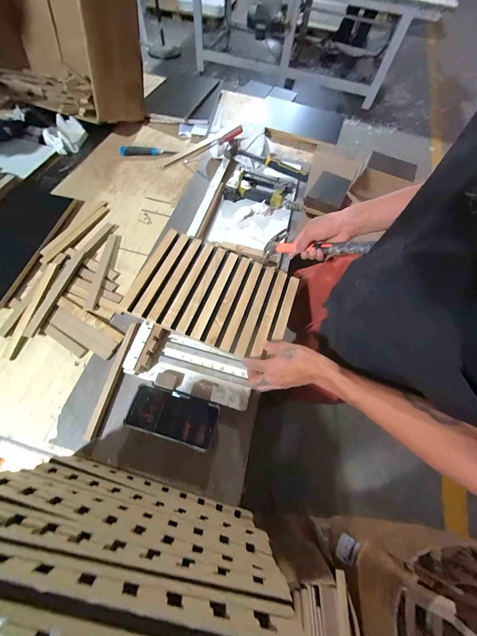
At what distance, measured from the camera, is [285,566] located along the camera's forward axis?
70.1cm

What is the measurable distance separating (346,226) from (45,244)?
2.342 ft

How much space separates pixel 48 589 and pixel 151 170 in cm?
92.1

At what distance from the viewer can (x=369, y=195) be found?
173.5cm

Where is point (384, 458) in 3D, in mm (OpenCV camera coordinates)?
(754, 718, 1263)

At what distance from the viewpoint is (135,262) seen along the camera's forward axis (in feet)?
2.015

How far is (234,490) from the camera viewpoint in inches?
17.03

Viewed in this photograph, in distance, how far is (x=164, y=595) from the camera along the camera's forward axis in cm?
17.5

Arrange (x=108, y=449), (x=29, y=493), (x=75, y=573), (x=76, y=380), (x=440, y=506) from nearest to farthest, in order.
(x=75, y=573) → (x=29, y=493) → (x=108, y=449) → (x=76, y=380) → (x=440, y=506)

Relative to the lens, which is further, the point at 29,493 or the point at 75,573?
the point at 29,493

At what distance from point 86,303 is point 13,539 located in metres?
0.441

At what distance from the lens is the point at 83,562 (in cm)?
18.9

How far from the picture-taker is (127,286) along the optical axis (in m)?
0.582

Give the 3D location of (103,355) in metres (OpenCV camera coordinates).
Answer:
(-0.289, 0.076, 0.500)

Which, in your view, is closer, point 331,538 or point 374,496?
point 331,538

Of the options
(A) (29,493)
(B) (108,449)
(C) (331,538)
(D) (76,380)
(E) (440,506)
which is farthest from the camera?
(E) (440,506)

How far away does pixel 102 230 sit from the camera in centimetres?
63.9

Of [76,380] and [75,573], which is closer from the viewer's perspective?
[75,573]

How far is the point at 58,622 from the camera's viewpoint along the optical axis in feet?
0.474

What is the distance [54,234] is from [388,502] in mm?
1681

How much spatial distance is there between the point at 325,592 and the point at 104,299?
94.3 cm

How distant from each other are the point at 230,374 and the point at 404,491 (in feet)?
4.101

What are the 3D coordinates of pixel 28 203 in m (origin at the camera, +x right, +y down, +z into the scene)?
(-0.617, -0.341, 0.665)
